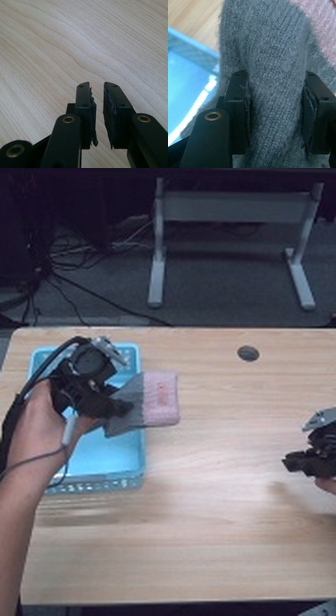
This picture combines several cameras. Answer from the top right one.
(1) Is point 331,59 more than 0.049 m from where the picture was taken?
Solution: yes
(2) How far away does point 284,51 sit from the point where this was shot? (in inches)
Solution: roughly 3.2 in
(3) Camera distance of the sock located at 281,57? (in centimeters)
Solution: roughly 8.0 cm
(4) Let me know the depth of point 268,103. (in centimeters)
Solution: roughly 7.8 cm
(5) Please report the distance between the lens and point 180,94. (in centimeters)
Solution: roughly 29.8 cm
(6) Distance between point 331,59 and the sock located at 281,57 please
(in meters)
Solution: roughly 0.030 m
